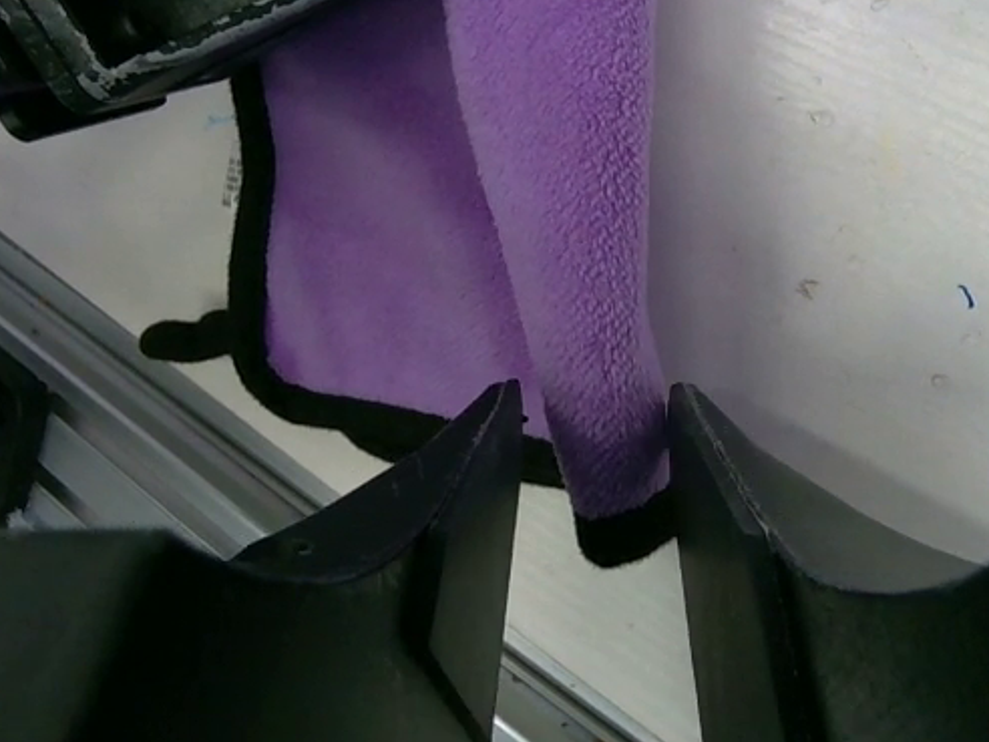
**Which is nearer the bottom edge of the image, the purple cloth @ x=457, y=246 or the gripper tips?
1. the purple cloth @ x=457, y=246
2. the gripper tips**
2.

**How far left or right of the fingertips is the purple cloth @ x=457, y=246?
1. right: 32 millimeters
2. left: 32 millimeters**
2.

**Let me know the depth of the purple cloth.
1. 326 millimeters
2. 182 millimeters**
2.

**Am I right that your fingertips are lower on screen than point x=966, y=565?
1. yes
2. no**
2.

